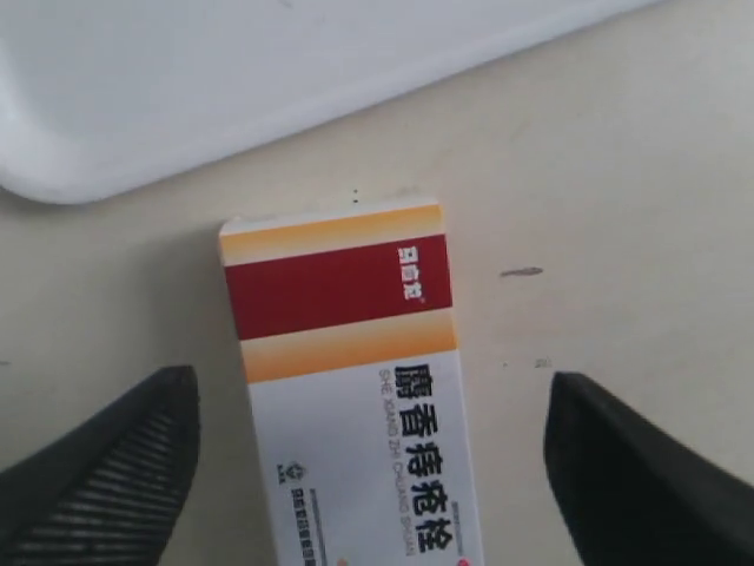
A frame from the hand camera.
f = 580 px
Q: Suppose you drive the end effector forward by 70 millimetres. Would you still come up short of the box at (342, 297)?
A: no
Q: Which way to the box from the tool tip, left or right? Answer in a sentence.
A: Aligning the TCP with the box requires a shift to the left.
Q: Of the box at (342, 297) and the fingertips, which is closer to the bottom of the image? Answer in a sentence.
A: The fingertips are nearer the bottom of the image than the box at (342, 297).
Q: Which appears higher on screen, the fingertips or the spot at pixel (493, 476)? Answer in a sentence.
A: The fingertips are higher in the frame.
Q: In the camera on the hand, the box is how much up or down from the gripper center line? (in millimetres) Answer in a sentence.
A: In the gripper's frame, the box's up/down displacement from the approach line is 9 millimetres up.
